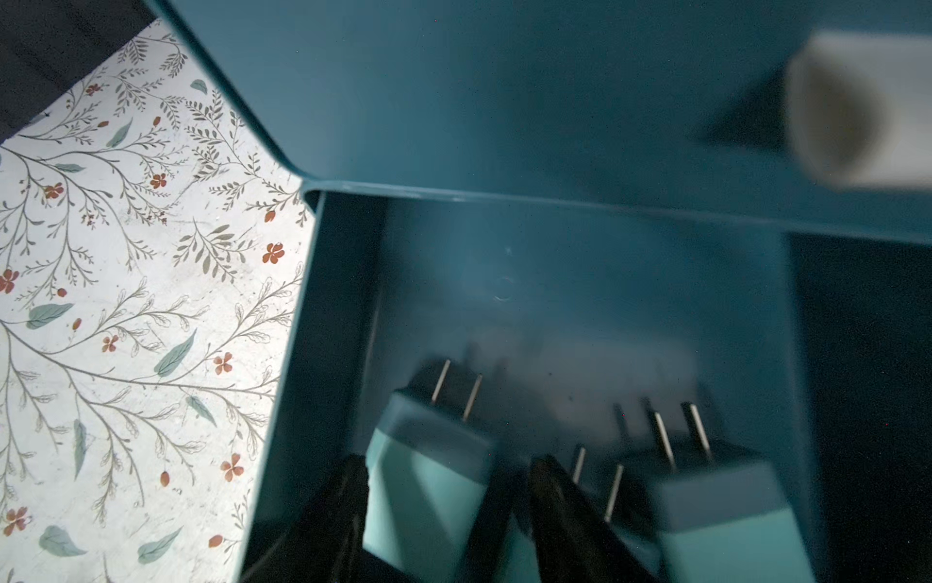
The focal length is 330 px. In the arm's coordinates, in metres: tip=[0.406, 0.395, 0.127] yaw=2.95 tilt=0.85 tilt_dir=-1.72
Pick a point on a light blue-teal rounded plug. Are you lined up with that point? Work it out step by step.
Light blue-teal rounded plug: pixel (429, 483)
Going straight down, the gripper lands at: (456, 470)
Gap right in the picture ≈ -0.008 m
Gap up in the picture ≈ -0.004 m
Picture right, in the arm's axes = (cos(yaw), sin(yaw)) = (cos(2.95), sin(2.95)) = (-0.982, 0.190)
Picture up, in the arm's axes = (-sin(yaw), cos(yaw)) = (-0.190, -0.982)
Move = gap right × picture right + gap up × picture up = -0.008 × (-0.982, 0.190) + (-0.004) × (-0.190, -0.982) = (0.009, 0.002) m
Goal = tip + move = (0.406, 0.395) + (0.009, 0.002) = (0.415, 0.397) m
Length of the move = √(0.009² + 0.002²) = 0.009 m
Lined up (within 0.02 m)? 0.009 < 0.02, so yes
